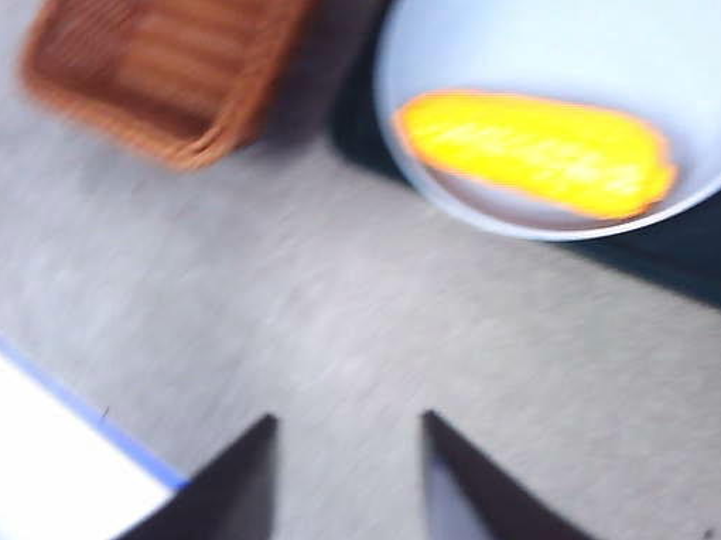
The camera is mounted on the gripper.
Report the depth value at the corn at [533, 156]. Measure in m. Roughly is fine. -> Roughly 0.30 m.
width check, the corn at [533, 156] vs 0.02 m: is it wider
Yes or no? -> yes
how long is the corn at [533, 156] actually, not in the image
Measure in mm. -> 139 mm or so.
